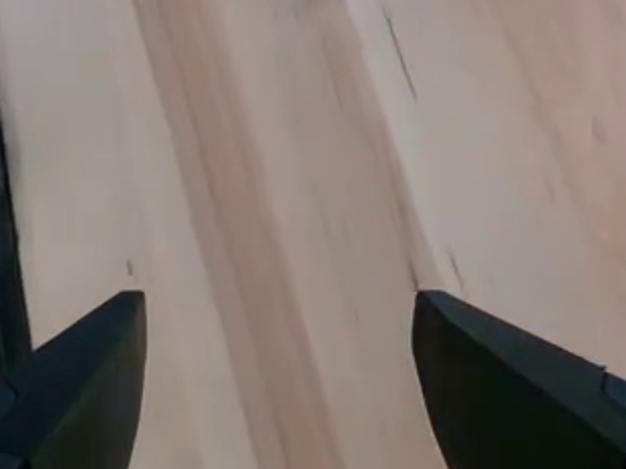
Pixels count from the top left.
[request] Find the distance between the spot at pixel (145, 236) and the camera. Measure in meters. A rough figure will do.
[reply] 0.22
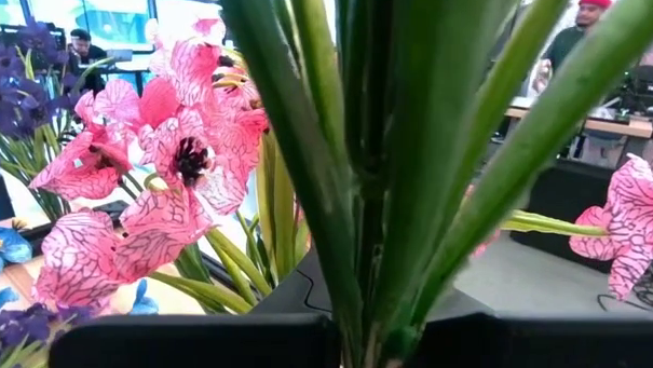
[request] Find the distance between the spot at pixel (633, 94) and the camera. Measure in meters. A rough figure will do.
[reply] 2.32
